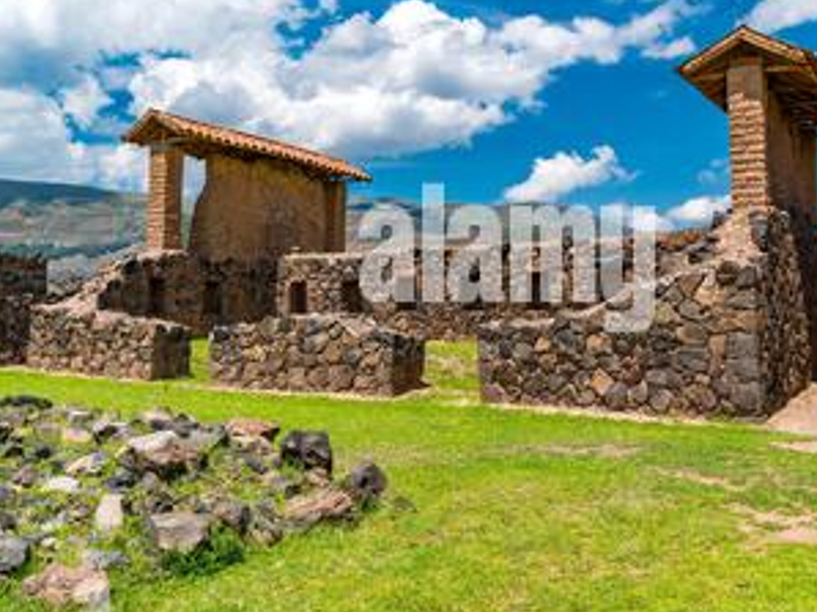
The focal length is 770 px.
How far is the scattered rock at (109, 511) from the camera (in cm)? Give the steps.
Edge pixels: (109, 493), (109, 532)
Actual size ≈ 27.2 cm
Size in the image = 532 - 493 = 39 px
Depth = focal length × actual size / size in the image = 770 × 27.2 / 39 = 537.0 cm
